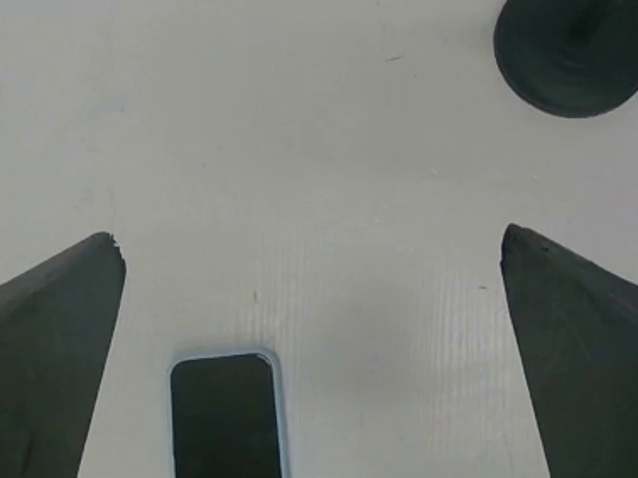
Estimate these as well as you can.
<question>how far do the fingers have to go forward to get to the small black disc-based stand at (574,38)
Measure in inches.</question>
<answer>About 10.8in.</answer>
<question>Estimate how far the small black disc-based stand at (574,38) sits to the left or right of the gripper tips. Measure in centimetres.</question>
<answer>Right by 18.0cm.</answer>
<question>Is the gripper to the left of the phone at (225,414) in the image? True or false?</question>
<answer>False.</answer>
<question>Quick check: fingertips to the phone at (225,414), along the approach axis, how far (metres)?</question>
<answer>About 0.062m.</answer>
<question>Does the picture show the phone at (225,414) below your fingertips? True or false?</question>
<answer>True.</answer>
